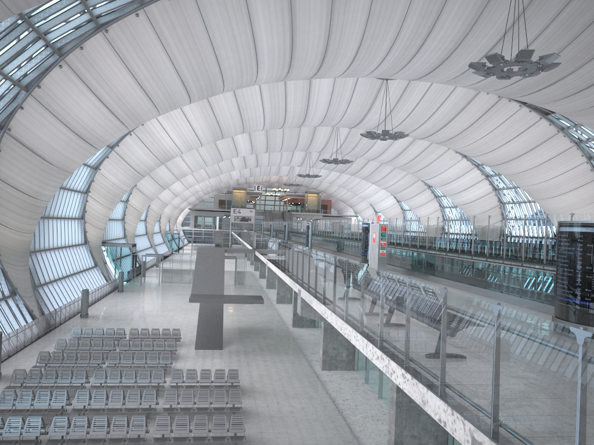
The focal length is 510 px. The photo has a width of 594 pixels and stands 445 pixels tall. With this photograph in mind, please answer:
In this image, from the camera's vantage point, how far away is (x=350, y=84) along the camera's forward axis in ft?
144

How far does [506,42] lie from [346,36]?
929 centimetres

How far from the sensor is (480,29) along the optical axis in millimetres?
28214

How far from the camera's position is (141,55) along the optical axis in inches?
997

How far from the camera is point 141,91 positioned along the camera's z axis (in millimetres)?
27420

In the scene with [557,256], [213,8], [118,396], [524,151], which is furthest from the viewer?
[524,151]

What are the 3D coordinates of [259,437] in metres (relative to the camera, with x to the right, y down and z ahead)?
(-1.17, 6.66, 15.89)

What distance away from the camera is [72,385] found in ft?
62.4

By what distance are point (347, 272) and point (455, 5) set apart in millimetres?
22784

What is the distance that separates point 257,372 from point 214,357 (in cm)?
327

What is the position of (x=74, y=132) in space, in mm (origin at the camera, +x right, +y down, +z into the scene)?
(-11752, -4735, 27176)

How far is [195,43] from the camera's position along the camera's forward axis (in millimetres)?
25885

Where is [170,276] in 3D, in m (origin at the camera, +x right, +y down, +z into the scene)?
(-12.68, 5.45, 51.69)

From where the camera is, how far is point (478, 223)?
17.0m

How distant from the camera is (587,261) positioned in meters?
8.00

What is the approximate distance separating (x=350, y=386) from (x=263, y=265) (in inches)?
1665

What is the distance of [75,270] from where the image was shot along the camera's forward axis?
4047cm

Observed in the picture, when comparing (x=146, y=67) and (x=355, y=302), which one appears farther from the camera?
(x=146, y=67)

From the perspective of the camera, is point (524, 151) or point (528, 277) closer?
point (528, 277)

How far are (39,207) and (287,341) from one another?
16.0 meters

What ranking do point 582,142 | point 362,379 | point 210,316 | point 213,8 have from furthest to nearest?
point 582,142
point 210,316
point 213,8
point 362,379

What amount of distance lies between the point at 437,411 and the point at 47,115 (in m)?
25.6

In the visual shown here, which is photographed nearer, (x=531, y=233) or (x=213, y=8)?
(x=531, y=233)
